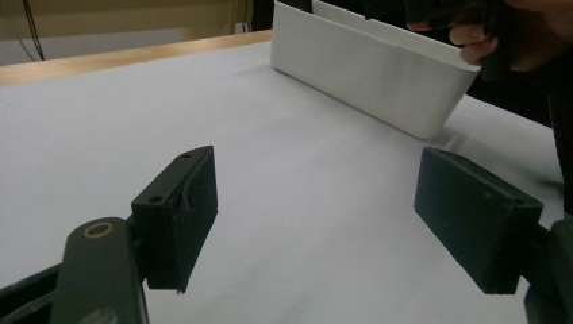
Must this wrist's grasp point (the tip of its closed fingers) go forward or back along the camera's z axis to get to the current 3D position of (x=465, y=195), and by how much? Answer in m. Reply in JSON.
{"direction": "back", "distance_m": 0.029}

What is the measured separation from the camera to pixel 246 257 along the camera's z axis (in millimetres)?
199

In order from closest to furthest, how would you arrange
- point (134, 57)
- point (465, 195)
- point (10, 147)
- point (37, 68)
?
point (465, 195) → point (10, 147) → point (37, 68) → point (134, 57)

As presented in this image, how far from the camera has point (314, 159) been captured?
11.63 inches

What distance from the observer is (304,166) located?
28.4 cm

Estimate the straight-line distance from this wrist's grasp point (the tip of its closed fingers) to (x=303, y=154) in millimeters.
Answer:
188

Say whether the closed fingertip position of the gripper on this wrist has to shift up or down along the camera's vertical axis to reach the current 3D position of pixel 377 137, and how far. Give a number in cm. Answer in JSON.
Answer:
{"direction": "up", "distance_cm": 3.2}

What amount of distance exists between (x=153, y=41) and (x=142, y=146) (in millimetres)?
1509

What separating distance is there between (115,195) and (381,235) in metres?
0.207

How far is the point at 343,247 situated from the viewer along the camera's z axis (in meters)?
0.218

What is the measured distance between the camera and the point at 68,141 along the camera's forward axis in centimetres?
25.4

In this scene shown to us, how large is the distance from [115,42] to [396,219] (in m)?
1.591

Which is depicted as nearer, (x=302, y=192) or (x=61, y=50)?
(x=302, y=192)

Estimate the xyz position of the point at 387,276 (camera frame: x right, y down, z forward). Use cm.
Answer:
(7.1, 8.0, 20.5)

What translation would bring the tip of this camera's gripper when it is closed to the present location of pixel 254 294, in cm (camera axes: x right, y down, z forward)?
(-2.9, 8.0, 6.8)

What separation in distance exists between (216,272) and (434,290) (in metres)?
0.149

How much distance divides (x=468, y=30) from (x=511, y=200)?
25.0 cm

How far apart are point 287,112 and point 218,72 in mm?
129

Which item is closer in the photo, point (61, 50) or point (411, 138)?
point (411, 138)

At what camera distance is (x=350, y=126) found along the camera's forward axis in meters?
0.361

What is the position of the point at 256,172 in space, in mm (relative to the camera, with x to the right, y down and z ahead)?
(-27, 9, 266)

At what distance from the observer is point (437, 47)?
1.255 feet

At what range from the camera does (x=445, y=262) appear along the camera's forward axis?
223mm

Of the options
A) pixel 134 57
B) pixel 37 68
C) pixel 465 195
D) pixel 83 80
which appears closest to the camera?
pixel 465 195

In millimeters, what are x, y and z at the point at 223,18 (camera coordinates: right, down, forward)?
(-375, -864, 1750)

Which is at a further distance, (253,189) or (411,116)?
(411,116)

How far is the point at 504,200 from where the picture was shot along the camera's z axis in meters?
0.070
